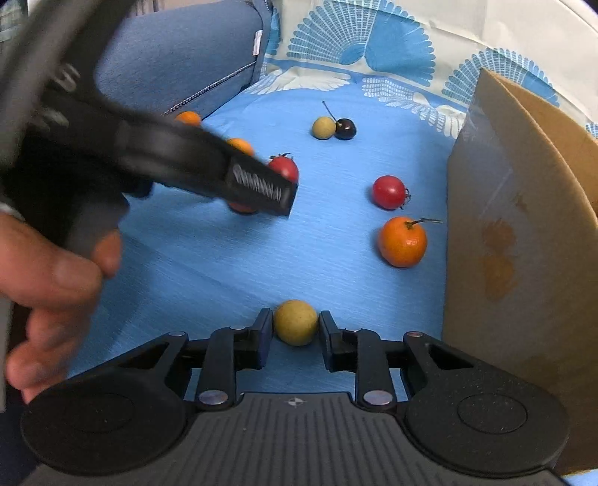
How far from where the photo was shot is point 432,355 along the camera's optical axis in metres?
0.078

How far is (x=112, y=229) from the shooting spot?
0.104 meters

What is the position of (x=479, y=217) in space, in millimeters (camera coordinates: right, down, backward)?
(133, -25, -170)

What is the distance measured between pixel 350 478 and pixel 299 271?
0.169 m

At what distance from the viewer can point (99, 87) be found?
0.602 ft

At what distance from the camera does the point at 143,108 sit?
0.817 ft

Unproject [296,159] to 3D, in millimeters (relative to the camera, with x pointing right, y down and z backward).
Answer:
(1, -97, -285)

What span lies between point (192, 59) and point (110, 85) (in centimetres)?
13.6

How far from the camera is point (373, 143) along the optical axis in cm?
31.3

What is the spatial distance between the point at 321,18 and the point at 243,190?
49.1 centimetres

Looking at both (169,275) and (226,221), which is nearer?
(169,275)

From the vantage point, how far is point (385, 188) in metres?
0.237

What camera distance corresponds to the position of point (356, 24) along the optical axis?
0.372 metres

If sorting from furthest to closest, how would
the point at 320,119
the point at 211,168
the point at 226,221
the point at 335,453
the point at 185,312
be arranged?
the point at 320,119, the point at 226,221, the point at 185,312, the point at 211,168, the point at 335,453

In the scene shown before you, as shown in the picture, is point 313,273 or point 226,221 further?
point 226,221

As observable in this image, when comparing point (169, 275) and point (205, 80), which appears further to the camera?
point (205, 80)

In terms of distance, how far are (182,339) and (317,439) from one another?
2.33 inches

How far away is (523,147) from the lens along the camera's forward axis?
4.65 inches

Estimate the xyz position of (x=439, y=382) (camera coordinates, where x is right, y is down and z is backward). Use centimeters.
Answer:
(3.6, 3.3, -5.8)

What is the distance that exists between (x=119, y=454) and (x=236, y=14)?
0.543 m

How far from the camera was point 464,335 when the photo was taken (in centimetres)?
14.1

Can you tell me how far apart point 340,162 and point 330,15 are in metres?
0.344

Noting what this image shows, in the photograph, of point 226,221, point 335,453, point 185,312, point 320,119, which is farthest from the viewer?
point 320,119
